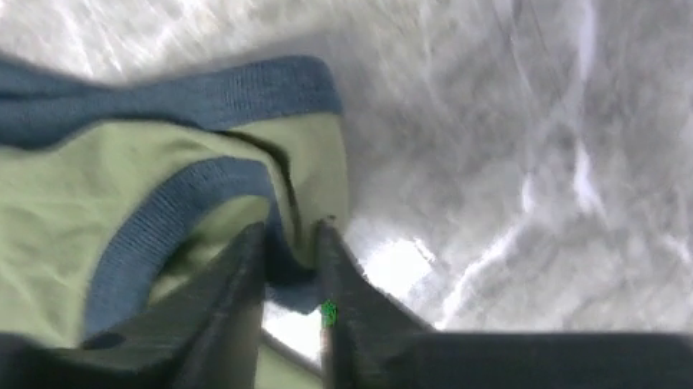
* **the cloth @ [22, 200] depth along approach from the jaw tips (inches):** 1.0
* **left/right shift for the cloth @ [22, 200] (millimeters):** left 86
